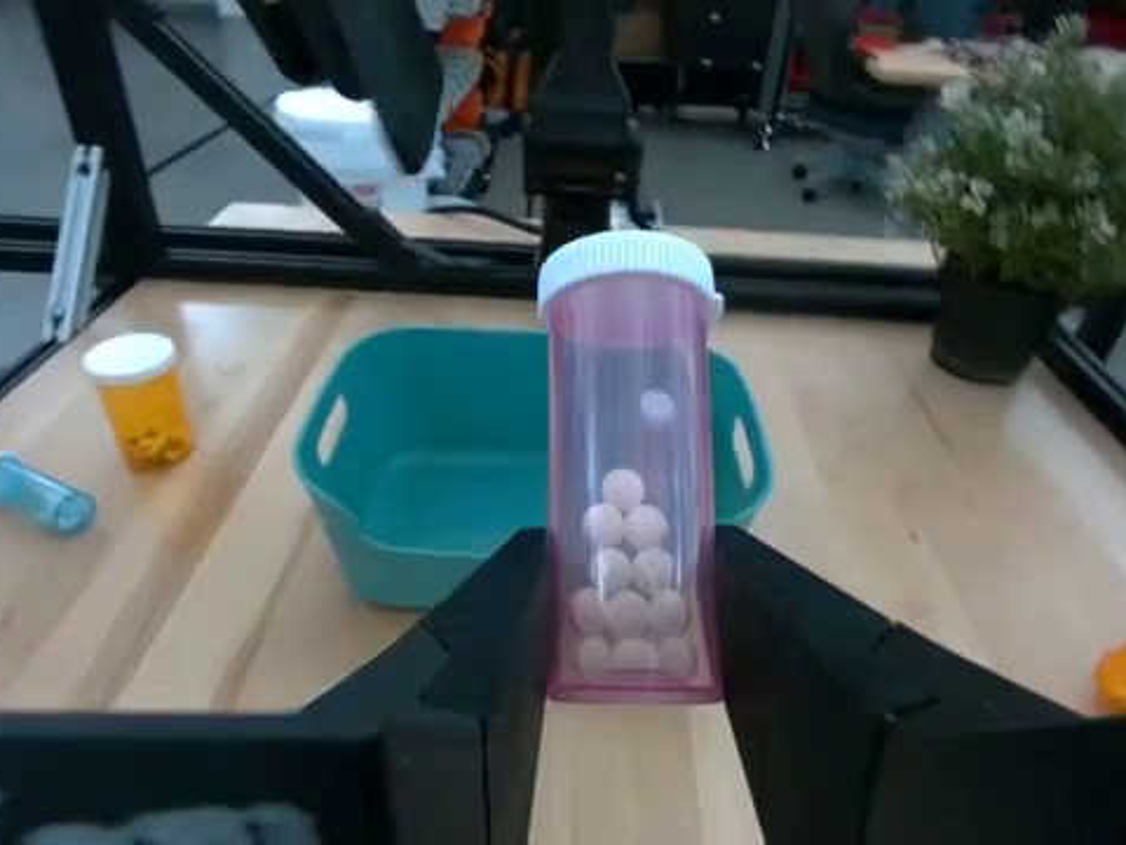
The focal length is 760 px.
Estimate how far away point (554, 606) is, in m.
0.098
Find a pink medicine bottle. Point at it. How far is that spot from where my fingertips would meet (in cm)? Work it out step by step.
Where the fingertips would meet: pixel (623, 555), depth: about 10.9 cm
Pink medicine bottle: pixel (627, 301), depth: about 10.3 cm
Forward = object depth - fingertip depth = 10.3 - 10.9 = -0.6 cm
Right of the fingertips: about 0.0 cm
Down from the fingertips: about -3.5 cm
Distance = sqrt(forward^2 + right^2 + down^2) = sqrt((-0.6)^2 + 0.0^2 + (-3.5)^2) = 3.6 cm
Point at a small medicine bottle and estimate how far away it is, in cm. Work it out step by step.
Location: (132, 362)
Edges: (120, 336), (175, 461)
Apparent span = sqrt((175 - 120)^2 + (461 - 336)^2) = 137 px
True span: about 7.4 cm
Depth = focal length * true span / apparent span = 760 * 7.4 / 137 = 41.1 cm
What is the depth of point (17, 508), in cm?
38.6
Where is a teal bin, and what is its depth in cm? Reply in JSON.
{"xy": [418, 458], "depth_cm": 43.7}
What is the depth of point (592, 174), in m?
0.561
